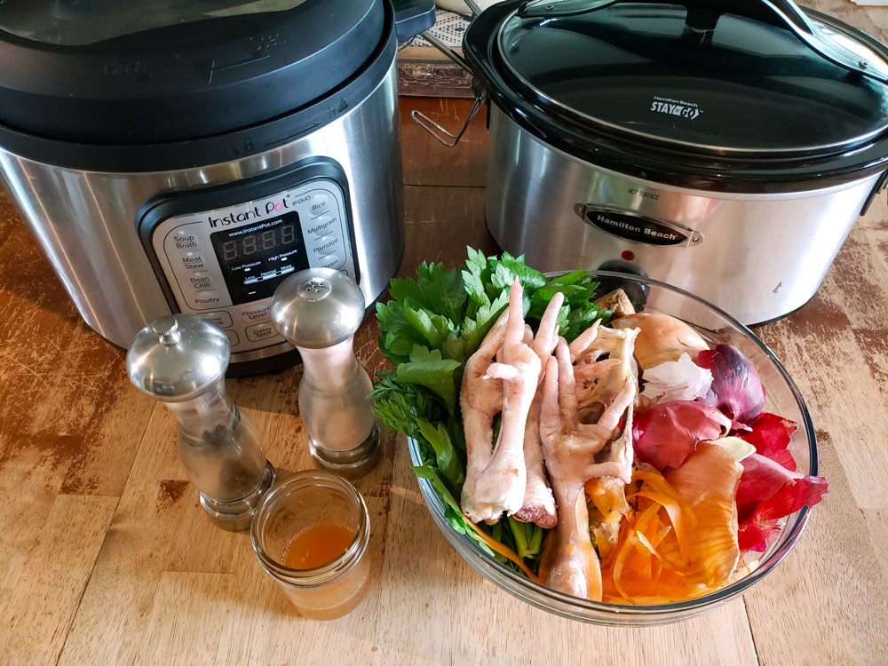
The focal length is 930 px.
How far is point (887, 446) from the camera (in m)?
0.68
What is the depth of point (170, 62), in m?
0.53
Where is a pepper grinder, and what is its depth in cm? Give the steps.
Location: (202, 414)
Opposite edges: (160, 318), (249, 527)
Span in pixels = sqrt((249 - 160)^2 + (527 - 318)^2) = 227 px
Real span: about 14.1 cm
Distance from the camera = focal length * real span / span in pixels = 930 * 14.1 / 227 = 57.8 cm
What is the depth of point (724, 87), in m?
0.63
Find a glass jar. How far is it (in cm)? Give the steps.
Location: (299, 523)
Opposite edges: (296, 473), (335, 617)
Span in pixels = sqrt((335 - 296)^2 + (617 - 473)^2) = 149 px
Real span: about 9.3 cm
Distance from the camera = focal length * real span / span in pixels = 930 * 9.3 / 149 = 58.0 cm
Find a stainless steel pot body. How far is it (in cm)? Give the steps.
Location: (711, 225)
Opposite edges: (487, 190), (834, 257)
Span in pixels = sqrt((834 - 487)^2 + (257 - 190)^2) = 353 px
Real span: about 25.4 cm
Distance from the camera = focal length * real span / span in pixels = 930 * 25.4 / 353 = 66.9 cm
